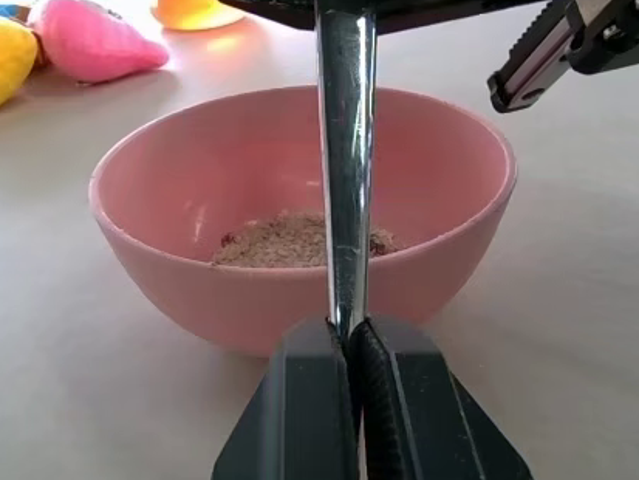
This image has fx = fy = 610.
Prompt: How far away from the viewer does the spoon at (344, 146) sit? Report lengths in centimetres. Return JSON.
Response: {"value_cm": 10.8}

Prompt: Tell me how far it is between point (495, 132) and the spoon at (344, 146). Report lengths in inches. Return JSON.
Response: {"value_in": 4.3}

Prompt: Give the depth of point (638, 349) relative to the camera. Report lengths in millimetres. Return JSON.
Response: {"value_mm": 199}

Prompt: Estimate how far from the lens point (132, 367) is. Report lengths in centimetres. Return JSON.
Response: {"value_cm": 20.9}

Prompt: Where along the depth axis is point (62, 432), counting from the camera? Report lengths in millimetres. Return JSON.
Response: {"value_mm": 186}

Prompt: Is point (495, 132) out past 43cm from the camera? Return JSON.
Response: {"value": false}

